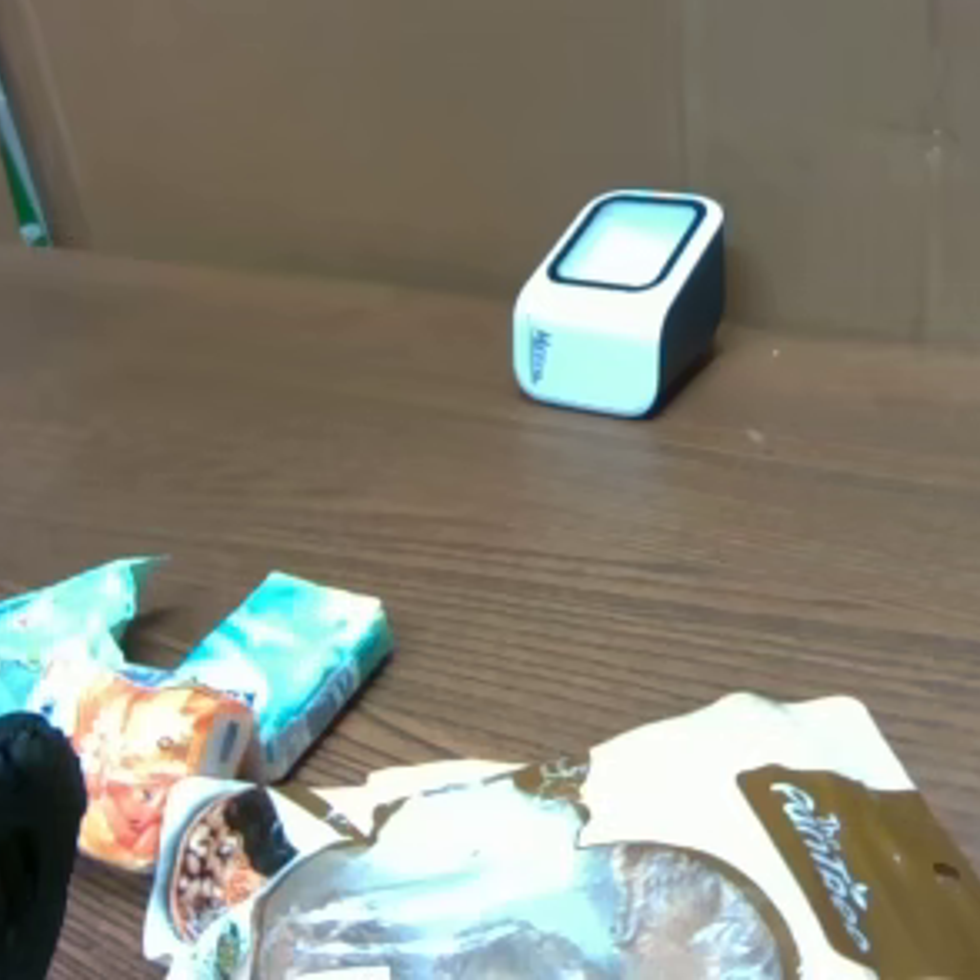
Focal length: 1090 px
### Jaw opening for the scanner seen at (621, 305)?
Around 120 mm

